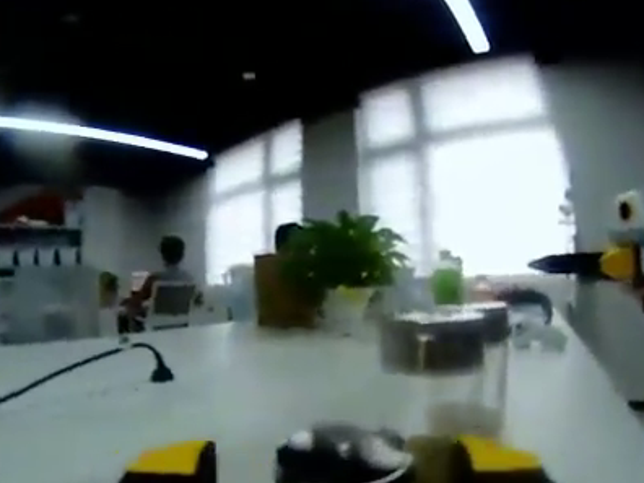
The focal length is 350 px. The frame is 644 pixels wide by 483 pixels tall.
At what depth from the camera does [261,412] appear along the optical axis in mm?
334

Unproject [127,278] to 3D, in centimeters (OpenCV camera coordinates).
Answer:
(-292.8, 46.2, 450.4)

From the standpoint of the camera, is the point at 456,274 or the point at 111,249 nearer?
the point at 456,274

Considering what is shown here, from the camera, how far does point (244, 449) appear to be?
0.798 ft

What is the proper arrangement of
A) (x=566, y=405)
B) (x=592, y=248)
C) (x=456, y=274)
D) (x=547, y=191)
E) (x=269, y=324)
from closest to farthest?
(x=566, y=405) < (x=456, y=274) < (x=269, y=324) < (x=592, y=248) < (x=547, y=191)

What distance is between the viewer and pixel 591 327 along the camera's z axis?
1.717 meters

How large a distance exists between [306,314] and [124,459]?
91.6cm

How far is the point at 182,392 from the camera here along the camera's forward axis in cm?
39.4

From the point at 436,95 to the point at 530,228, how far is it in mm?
1350

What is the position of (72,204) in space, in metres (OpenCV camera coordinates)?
(-3.575, -0.688, 3.922)

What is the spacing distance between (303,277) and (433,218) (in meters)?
1.807

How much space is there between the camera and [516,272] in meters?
2.136

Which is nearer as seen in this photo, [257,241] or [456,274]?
[456,274]

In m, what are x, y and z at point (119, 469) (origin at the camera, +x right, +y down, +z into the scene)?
(-0.162, 0.167, 0.184)

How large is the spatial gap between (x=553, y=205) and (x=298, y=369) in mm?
2286

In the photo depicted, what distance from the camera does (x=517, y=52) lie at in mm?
2167

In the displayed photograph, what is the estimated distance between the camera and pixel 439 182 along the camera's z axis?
254.7 centimetres

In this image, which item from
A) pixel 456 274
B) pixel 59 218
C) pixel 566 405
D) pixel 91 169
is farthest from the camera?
pixel 91 169

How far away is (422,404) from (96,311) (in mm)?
1428

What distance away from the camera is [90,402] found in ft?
1.054

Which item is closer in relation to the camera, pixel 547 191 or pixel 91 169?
pixel 547 191

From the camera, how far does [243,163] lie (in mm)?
3999

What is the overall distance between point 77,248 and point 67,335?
146.24 inches
